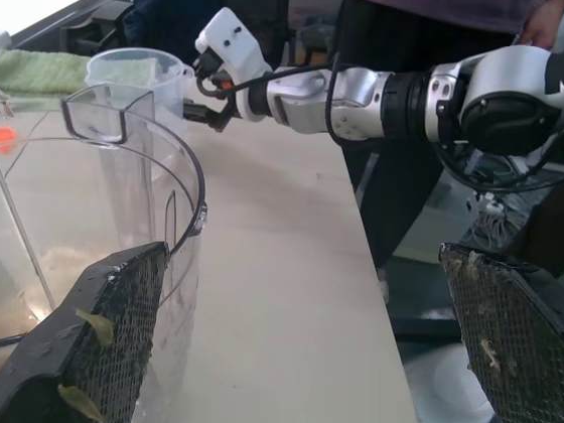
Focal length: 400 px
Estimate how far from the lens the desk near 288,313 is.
approx. 32.4 centimeters
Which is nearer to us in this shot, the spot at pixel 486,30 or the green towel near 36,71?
the green towel near 36,71
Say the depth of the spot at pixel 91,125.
approx. 18.2 centimeters
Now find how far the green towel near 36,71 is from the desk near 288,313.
approx. 49.9 centimeters
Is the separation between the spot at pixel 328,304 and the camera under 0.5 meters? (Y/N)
Y
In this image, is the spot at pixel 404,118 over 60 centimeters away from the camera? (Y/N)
N
